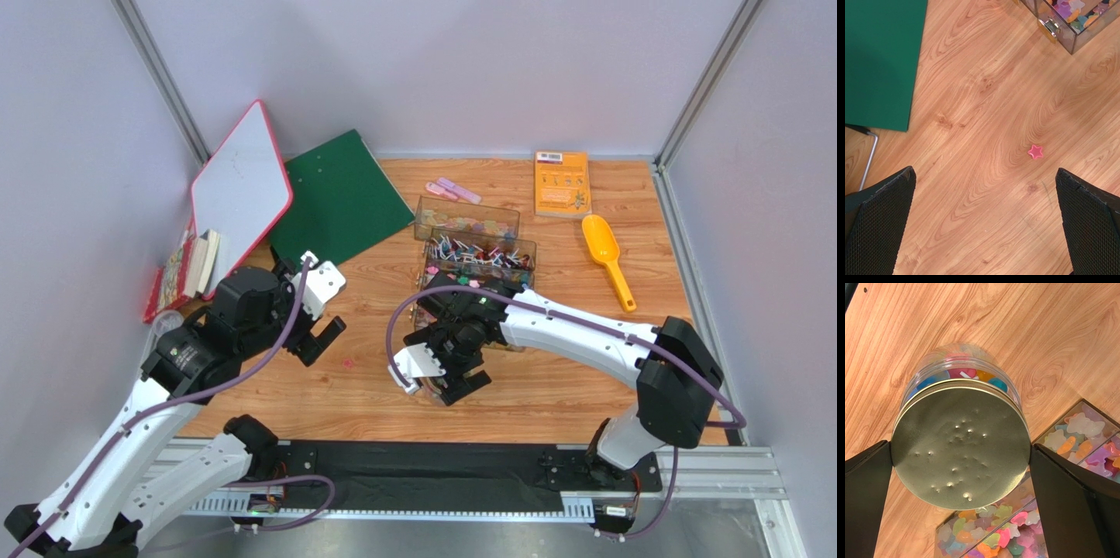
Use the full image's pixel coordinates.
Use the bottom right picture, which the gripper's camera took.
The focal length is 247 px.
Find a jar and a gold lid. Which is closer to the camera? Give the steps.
Jar: pixel (942, 357), depth ≈ 16.7 cm
Gold lid: pixel (962, 421), depth ≈ 13.2 cm
Compare the depths: 13.2 < 16.7
Closer: gold lid
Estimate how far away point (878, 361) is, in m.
0.20
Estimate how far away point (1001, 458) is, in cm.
14.0
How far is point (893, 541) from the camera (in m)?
0.30
